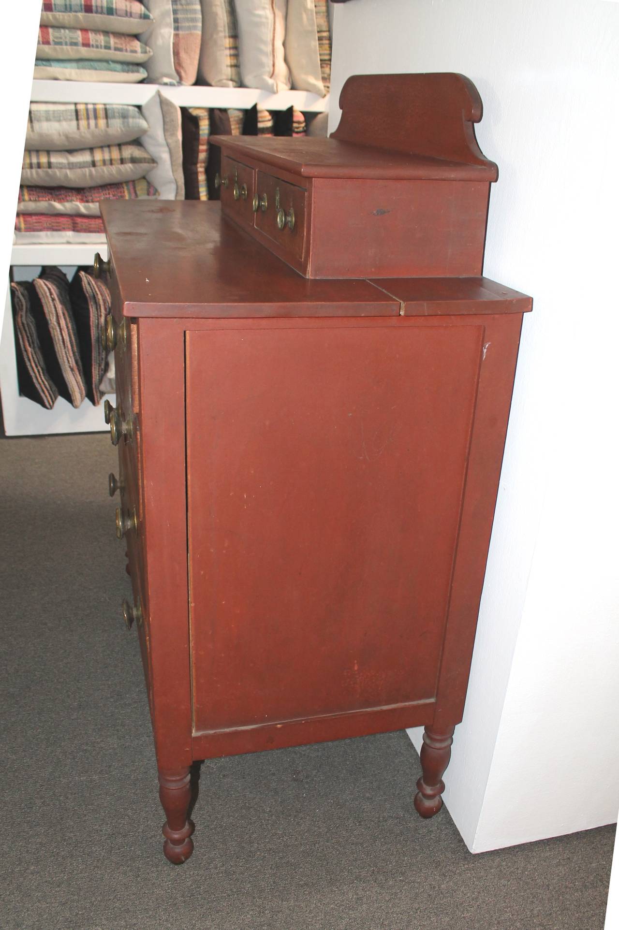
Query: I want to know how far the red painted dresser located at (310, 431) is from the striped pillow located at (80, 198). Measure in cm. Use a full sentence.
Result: Measured point to point, the red painted dresser located at (310, 431) and the striped pillow located at (80, 198) are 216.0cm apart.
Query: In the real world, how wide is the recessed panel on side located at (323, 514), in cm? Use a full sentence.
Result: The recessed panel on side located at (323, 514) measures 43.9cm across.
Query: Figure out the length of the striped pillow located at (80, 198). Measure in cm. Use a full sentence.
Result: The span of the striped pillow located at (80, 198) along its longest direction is 43.8cm.
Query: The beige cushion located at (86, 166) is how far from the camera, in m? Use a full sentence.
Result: From where the picture was taken, the beige cushion located at (86, 166) is about 3.708m away.
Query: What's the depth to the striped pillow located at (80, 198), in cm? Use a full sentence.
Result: The distance between the lens and the striped pillow located at (80, 198) is 377.4cm.
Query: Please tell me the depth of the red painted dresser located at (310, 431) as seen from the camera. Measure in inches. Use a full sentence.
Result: The red painted dresser located at (310, 431) has a depth from the camera of 74.6in.
